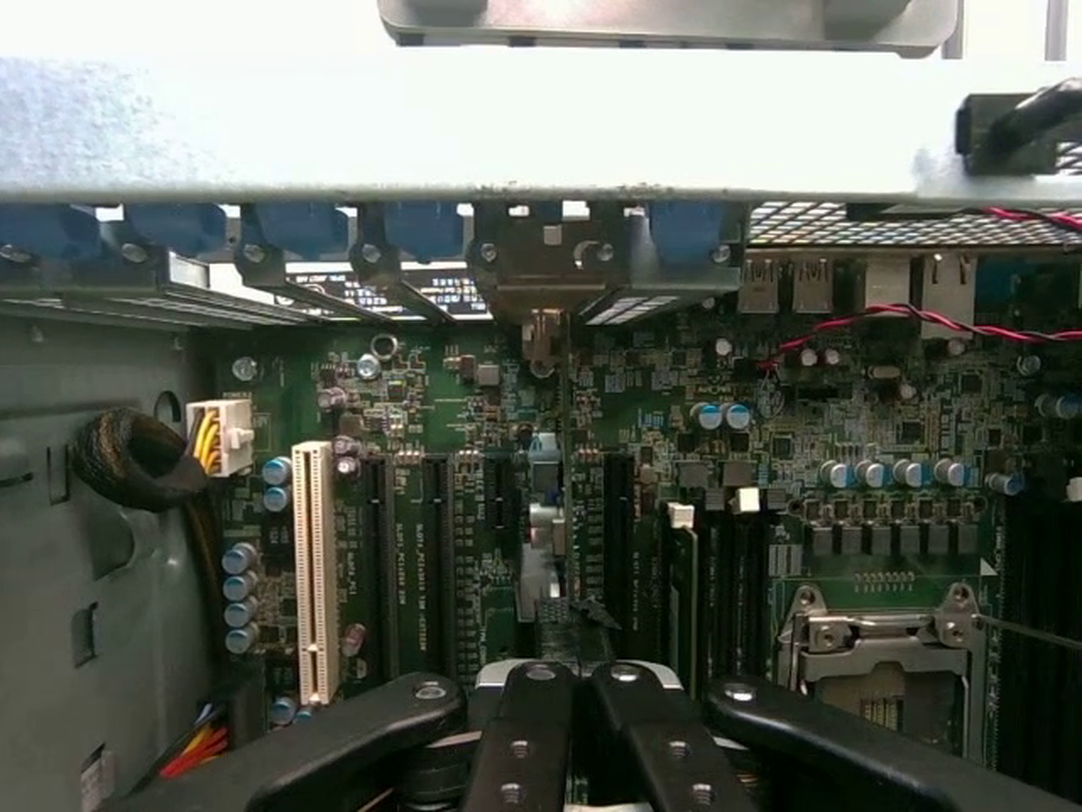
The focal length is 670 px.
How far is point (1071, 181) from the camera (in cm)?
7.8
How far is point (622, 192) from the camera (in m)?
0.076
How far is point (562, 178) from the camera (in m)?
0.075
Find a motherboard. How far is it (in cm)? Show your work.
Pixel: (761, 481)
Edge pixels: (225, 485), (1004, 511)
Apparent size = sqrt((1004 - 225)^2 + (511 - 485)^2) = 779 px
Physical size: about 27.2 cm
Distance from the camera = focal length * physical size / apparent size = 670 * 27.2 / 779 = 23.4 cm
